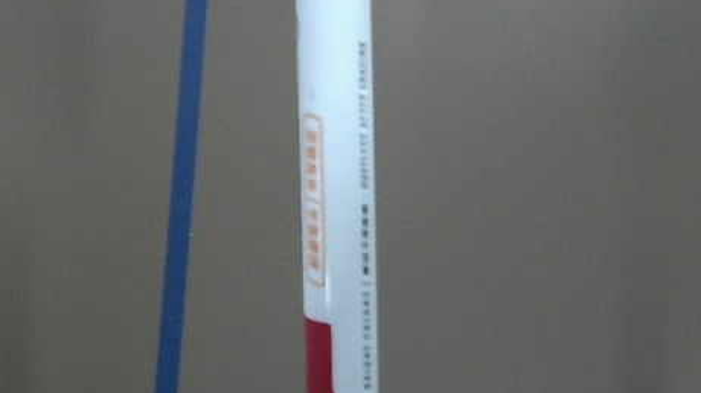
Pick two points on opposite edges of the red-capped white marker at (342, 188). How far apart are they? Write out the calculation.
Real size ≈ 1.5 cm
Edges: (300, 190), (373, 188)
Apparent size = √((373 - 300)² + (190 - 188)²) = 73 px
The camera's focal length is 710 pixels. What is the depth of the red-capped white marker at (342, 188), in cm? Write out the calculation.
Distance from the camera = focal length × real size / apparent size = 710 × 1.5 / 73 = 14.6 cm
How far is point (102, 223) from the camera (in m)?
0.326
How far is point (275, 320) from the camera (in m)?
0.334
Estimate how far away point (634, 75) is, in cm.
36.2
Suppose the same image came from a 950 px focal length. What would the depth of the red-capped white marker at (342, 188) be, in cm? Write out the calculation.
Distance from the camera = focal length × real size / apparent size = 950 × 1.5 / 73 = 19.5 cm
